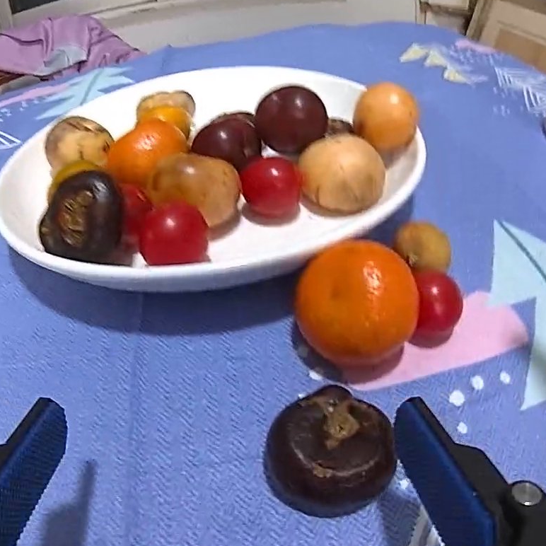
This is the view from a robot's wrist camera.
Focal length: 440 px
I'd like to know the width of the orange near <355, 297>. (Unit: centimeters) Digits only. 4.4
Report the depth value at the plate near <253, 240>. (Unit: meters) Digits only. 0.209
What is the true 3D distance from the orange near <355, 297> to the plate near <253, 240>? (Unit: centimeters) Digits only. 8.0
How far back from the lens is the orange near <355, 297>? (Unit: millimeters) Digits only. 140
